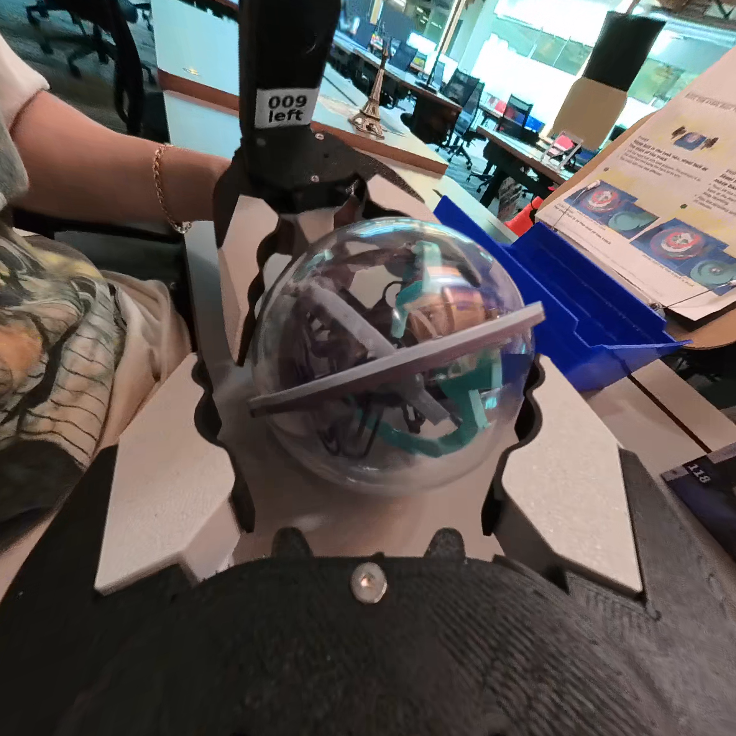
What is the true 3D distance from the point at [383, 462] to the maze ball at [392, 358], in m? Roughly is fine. 0.05 m
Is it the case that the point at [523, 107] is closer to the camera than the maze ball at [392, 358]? no
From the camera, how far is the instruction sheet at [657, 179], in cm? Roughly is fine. 44 cm
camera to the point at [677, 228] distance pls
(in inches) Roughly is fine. 16 in
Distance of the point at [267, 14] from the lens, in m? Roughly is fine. 0.14 m
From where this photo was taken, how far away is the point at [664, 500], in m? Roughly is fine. 0.07 m
